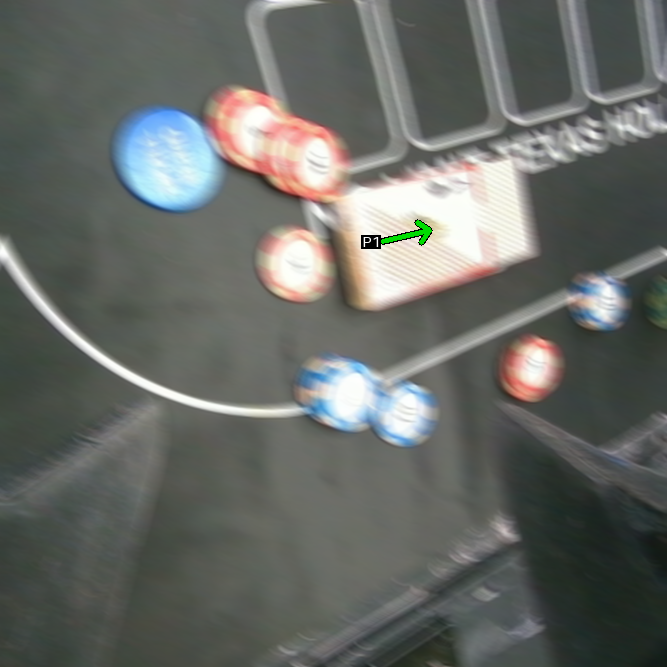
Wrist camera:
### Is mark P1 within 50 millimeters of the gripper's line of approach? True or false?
false

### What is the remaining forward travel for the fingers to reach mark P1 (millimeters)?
179

